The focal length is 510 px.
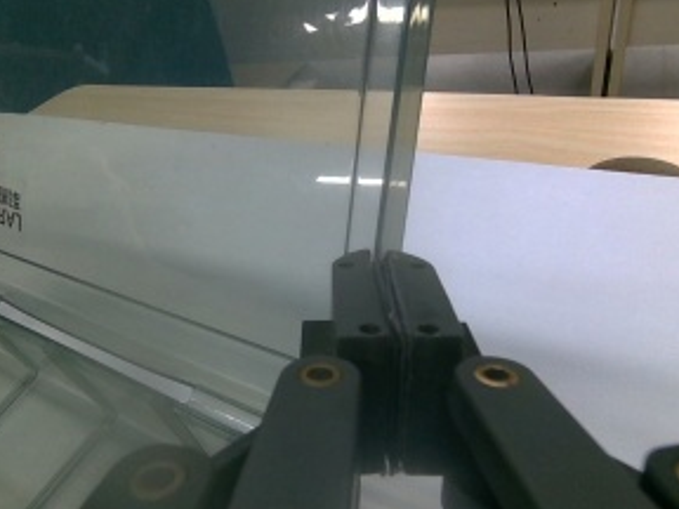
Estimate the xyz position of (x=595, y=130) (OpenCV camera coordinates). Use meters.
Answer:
(0.140, -0.068, 0.283)

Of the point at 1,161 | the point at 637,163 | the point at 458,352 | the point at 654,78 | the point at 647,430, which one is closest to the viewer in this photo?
the point at 458,352

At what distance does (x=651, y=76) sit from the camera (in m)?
1.289

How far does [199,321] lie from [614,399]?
127 millimetres

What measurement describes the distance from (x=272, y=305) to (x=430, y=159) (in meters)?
0.139

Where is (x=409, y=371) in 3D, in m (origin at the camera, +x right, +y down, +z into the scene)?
(0.011, 0.018, 0.078)

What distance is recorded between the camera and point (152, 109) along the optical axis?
0.161m

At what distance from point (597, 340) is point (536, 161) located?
0.139 m

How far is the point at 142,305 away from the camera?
0.176m

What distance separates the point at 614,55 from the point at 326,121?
138.5cm

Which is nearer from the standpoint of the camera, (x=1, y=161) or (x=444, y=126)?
(x=1, y=161)

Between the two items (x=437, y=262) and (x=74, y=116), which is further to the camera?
(x=437, y=262)

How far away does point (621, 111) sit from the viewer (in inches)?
11.45

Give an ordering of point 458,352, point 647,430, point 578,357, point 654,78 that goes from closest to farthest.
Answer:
1. point 458,352
2. point 647,430
3. point 578,357
4. point 654,78

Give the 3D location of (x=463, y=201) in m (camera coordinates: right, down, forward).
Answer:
(0.054, -0.023, 0.225)

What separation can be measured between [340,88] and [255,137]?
1.24 inches

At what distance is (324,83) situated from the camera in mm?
117

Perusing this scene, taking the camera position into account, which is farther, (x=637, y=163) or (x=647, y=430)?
(x=637, y=163)

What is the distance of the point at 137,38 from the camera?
0.158 meters

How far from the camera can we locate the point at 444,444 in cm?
7.9

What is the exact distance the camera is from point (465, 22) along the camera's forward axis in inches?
51.59

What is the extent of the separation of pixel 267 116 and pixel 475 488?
0.099 m

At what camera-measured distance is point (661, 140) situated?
0.869 ft
